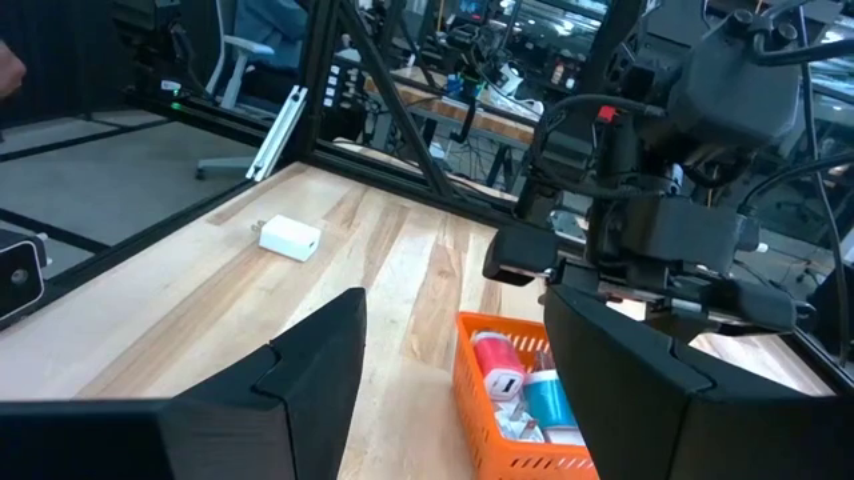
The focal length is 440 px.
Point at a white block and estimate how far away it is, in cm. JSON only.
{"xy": [288, 238], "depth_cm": 41.1}
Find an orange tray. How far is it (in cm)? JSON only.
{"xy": [505, 459], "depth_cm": 24.1}
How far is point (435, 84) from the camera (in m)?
1.719
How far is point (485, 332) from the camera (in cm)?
30.6
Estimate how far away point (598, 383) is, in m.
0.081
